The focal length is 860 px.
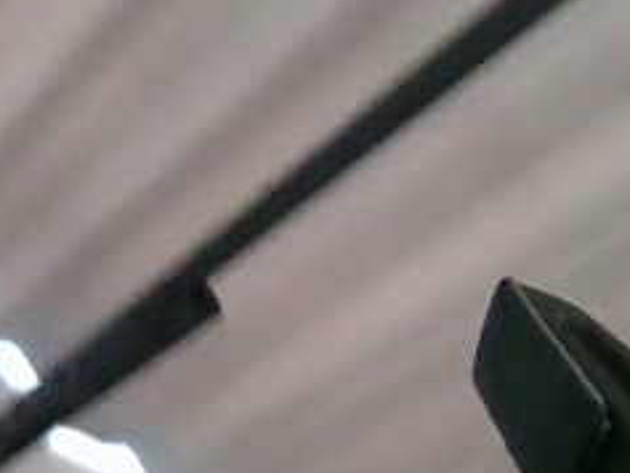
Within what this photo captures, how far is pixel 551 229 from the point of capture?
1118 mm

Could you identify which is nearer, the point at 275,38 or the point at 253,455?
the point at 275,38

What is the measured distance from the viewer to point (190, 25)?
3.373 ft

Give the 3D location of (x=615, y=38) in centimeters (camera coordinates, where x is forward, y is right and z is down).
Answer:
(102.3, 29.9, -20.1)

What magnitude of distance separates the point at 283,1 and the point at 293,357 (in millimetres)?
492

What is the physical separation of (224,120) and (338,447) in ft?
1.757

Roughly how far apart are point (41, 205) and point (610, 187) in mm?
693

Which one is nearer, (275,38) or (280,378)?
(275,38)

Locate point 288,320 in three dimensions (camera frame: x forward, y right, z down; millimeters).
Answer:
(1214, -41, 117)

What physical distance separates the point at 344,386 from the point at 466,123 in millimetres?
404

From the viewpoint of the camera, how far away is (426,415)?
1265 millimetres

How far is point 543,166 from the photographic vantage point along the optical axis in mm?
1091

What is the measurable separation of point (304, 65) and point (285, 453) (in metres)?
0.598

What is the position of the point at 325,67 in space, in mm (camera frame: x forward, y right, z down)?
(1043, 5, -191)

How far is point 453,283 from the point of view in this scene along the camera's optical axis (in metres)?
1.163

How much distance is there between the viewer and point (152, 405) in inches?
51.30

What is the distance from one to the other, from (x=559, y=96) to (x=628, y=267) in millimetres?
230

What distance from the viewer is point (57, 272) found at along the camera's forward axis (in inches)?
46.49

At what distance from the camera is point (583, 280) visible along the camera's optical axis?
1.149 meters

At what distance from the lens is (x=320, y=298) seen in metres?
1.195
